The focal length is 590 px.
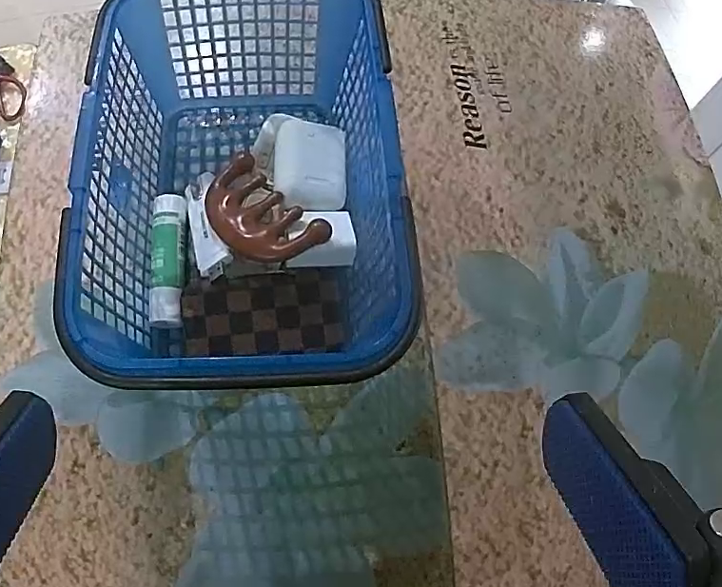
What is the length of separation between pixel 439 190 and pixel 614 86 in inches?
9.01

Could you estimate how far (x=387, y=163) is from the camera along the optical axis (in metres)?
0.303

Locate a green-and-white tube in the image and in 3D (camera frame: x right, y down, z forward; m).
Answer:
(165, 259), at (-0.130, -0.022, 0.376)

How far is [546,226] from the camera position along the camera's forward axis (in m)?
0.447

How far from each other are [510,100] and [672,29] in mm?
1568

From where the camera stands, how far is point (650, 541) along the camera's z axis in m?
0.076

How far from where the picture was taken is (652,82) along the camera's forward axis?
51.3 cm

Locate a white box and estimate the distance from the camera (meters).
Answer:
[310, 166], 0.384 meters

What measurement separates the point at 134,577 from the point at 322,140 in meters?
0.326

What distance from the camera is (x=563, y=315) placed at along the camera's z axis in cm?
42.7

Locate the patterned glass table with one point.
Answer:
(559,207)

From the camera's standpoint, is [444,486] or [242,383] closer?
[242,383]

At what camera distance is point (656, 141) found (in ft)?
1.609

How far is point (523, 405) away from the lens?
40.3 centimetres

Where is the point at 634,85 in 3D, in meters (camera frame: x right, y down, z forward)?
(0.276, -0.198, 0.509)

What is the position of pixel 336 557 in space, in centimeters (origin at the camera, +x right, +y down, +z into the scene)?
(-1.3, 17.5, 35.8)

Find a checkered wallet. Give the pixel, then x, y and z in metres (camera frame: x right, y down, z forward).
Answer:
[268, 313], at (-0.059, 0.013, 0.373)

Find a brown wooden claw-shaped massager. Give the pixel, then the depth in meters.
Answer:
(259, 212), 0.369 meters

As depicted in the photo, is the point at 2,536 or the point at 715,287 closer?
the point at 2,536

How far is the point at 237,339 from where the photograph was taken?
0.369 m

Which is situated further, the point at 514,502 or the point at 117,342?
the point at 514,502

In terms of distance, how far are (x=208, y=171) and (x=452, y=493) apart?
29.2 cm

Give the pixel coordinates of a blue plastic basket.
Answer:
[129,73]
